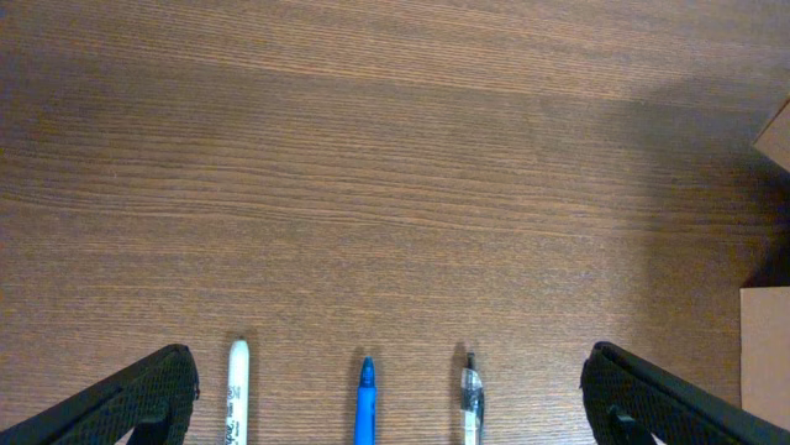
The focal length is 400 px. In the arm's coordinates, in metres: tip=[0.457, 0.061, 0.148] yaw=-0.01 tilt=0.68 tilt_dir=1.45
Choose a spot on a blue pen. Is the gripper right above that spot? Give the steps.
Blue pen: at (365, 391)
Going straight down, the gripper lands at: (372, 333)
Offset right in the picture ≈ -0.004 m
Offset up in the picture ≈ -0.032 m
Picture right, in the arm's axes = (cos(yaw), sin(yaw)) = (cos(-0.01), sin(-0.01)) = (1.000, -0.010)
Picture up, in the arm's axes = (-sin(yaw), cos(yaw)) = (0.010, 1.000)
Move = offset right × picture right + offset up × picture up = -0.004 × (1.000, -0.010) + (-0.032) × (0.010, 1.000) = (-0.004, -0.032) m
Target = tip + move = (0.457, 0.061) + (-0.004, -0.032) = (0.453, 0.029) m
Distance to move = √((-0.004)² + (-0.032)²) = 0.032 m
Lined up (within 0.02 m)? 0.032 ≥ 0.02, so no
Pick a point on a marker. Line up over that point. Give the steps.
Marker: at (240, 350)
Going straight down, the gripper lands at: (372, 333)
Offset right in the picture ≈ -0.077 m
Offset up in the picture ≈ -0.011 m
Picture right, in the arm's axes = (cos(yaw), sin(yaw)) = (cos(-0.01), sin(-0.01)) = (1.000, -0.010)
Picture up, in the arm's axes = (-sin(yaw), cos(yaw)) = (0.010, 1.000)
Move = offset right × picture right + offset up × picture up = -0.077 × (1.000, -0.010) + (-0.011) × (0.010, 1.000) = (-0.077, -0.010) m
Target = tip + move = (0.457, 0.061) + (-0.077, -0.010) = (0.380, 0.051) m
Distance to move = √((-0.077)² + (-0.010)²) = 0.078 m
Lined up before moving (within 0.02 m)? 0.078 ≥ 0.02, so no
